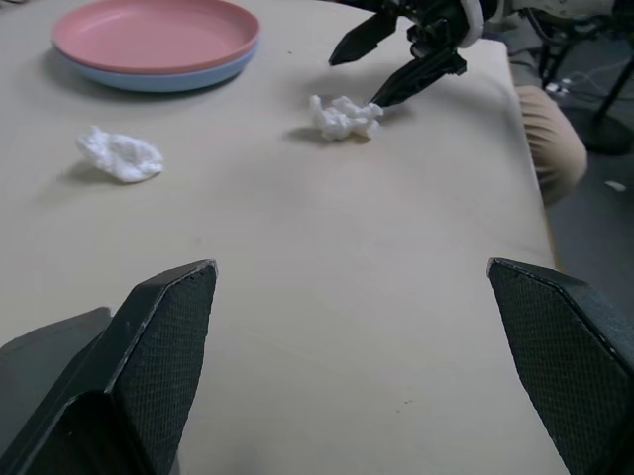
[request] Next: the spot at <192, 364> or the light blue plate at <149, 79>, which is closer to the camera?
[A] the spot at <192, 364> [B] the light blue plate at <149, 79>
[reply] [A] the spot at <192, 364>
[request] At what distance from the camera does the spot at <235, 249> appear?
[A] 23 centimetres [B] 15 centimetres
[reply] [A] 23 centimetres
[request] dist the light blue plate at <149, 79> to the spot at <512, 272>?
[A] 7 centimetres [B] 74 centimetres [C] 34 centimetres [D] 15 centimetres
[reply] [C] 34 centimetres
